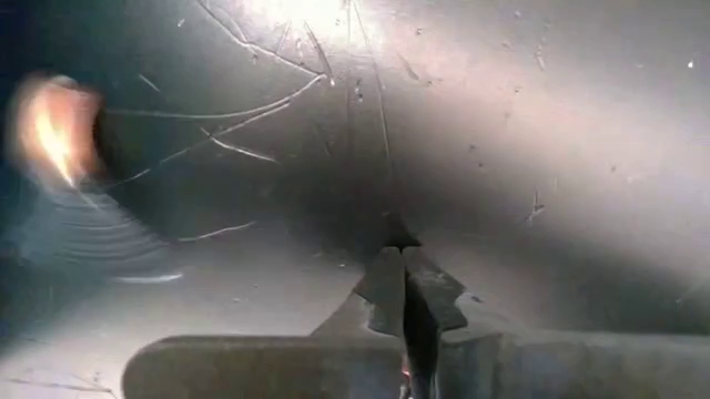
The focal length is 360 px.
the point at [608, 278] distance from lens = 4.3 inches
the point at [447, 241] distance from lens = 4.1 inches
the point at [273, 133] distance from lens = 3.7 inches
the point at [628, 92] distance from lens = 3.8 inches
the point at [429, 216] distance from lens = 4.0 inches
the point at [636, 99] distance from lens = 3.8 inches
